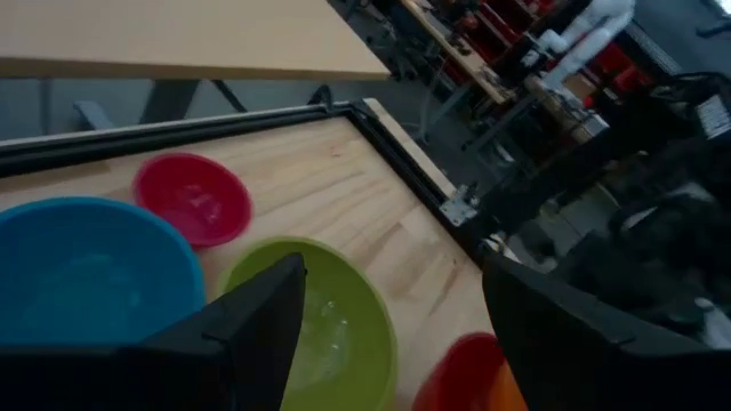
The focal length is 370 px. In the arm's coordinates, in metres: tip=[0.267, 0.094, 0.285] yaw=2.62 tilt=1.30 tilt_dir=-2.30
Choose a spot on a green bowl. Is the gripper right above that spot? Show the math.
Green bowl: at (332, 325)
Where the gripper would land: below the image
Error right in the image: about 0.128 m
Error up in the image: about 0.166 m
Image right, in the arm's axes = (cos(yaw), sin(yaw)) = (cos(2.62), sin(2.62)) = (-0.867, 0.498)
Image up, in the arm's axes = (-sin(yaw), cos(yaw)) = (-0.498, -0.867)
Move = error right * image right + error up * image up = 0.128 * (-0.867, 0.498) + 0.166 * (-0.498, -0.867) = (-0.194, -0.080) m
New position = tip + move = (0.267, 0.094) + (-0.194, -0.080) = (0.073, 0.014) m
Distance to move = sqrt((-0.194)^2 + (-0.080)^2) = 0.210 m
Lined up (within 0.02 m)? 0.210 >= 0.02, so no
